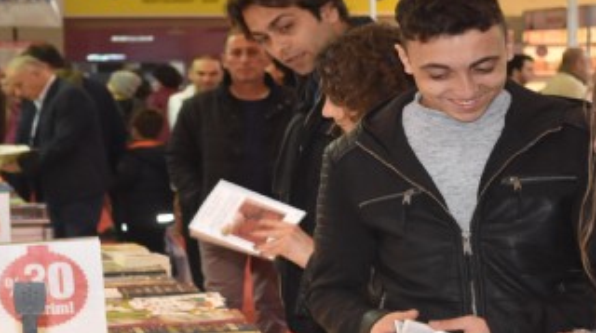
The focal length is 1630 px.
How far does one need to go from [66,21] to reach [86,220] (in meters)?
10.4

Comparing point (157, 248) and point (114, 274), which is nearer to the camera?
point (114, 274)

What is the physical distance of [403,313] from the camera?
9.29 ft

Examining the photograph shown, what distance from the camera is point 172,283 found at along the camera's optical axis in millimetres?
4635

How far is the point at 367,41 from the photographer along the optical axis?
12.0ft

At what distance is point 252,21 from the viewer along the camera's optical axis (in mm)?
4219

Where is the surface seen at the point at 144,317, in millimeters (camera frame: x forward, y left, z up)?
(3959, 374, -367)

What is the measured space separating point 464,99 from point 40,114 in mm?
6623

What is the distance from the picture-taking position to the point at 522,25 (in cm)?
1849

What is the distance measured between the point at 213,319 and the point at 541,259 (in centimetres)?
120

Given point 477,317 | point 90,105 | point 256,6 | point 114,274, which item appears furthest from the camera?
point 90,105

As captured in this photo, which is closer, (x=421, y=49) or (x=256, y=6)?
(x=421, y=49)

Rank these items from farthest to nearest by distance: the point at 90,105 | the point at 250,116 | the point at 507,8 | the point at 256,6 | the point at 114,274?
the point at 507,8 > the point at 90,105 > the point at 250,116 > the point at 114,274 > the point at 256,6

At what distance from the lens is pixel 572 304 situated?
2960 millimetres

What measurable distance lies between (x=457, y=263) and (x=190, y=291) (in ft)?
5.62

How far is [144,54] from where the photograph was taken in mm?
21964

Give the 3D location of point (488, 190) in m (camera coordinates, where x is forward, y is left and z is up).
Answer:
(2.91, -0.34, -0.04)

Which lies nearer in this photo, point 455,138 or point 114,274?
point 455,138

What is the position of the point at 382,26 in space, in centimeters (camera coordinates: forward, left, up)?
(375, -19, 32)

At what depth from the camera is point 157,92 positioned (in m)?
15.6

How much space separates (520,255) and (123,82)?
1233 centimetres

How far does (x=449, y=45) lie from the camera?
2.91 meters

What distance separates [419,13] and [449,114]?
20cm
